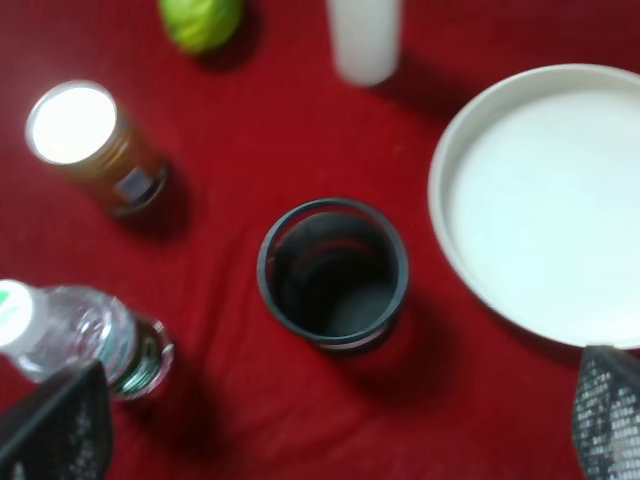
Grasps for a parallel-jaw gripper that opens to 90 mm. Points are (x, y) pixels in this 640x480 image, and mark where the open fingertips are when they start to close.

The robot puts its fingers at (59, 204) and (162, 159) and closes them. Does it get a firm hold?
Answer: No

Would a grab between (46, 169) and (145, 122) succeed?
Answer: Yes

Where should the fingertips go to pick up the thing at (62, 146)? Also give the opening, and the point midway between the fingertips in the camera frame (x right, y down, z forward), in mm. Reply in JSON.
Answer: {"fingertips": [[48, 184], [139, 106]], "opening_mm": 83, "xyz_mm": [-161, -68, 435]}

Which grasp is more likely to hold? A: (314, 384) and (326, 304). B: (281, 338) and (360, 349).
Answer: A

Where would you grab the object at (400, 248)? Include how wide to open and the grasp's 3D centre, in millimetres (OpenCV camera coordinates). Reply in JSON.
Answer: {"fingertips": [[382, 211], [388, 350]], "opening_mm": 90, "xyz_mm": [40, 24, 383]}

